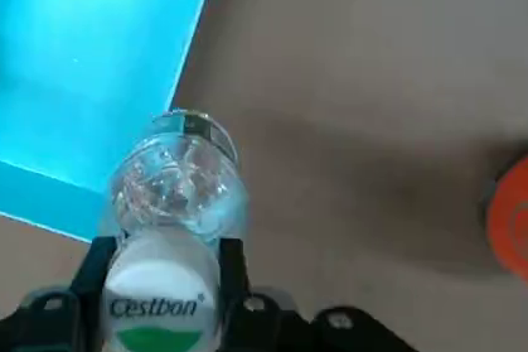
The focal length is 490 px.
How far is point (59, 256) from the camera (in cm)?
63.6
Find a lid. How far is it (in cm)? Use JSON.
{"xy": [160, 292], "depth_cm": 12.2}
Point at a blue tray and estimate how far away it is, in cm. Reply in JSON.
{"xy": [71, 8], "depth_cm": 56.5}
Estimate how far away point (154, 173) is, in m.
0.17
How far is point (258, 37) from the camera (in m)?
0.56
